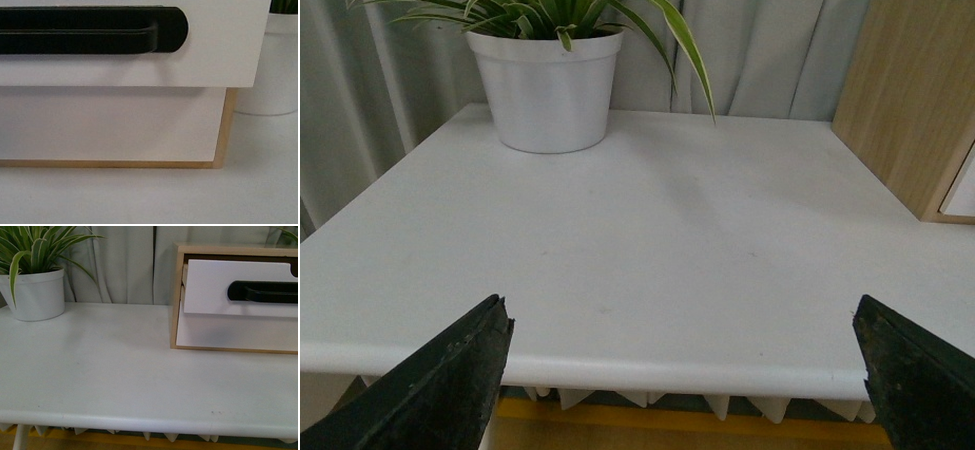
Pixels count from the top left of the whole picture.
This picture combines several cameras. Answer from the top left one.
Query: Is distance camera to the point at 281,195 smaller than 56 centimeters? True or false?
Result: true
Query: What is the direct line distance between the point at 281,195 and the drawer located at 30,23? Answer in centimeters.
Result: The distance is about 27.4 centimeters.
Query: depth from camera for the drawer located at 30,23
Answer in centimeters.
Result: Roughly 25.6 centimeters from the viewpoint.
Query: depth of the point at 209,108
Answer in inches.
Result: The camera is 15.2 inches from the point at 209,108.
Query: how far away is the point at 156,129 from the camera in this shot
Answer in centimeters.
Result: The depth is 38.6 centimeters.
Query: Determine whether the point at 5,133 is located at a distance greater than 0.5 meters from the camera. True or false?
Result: false
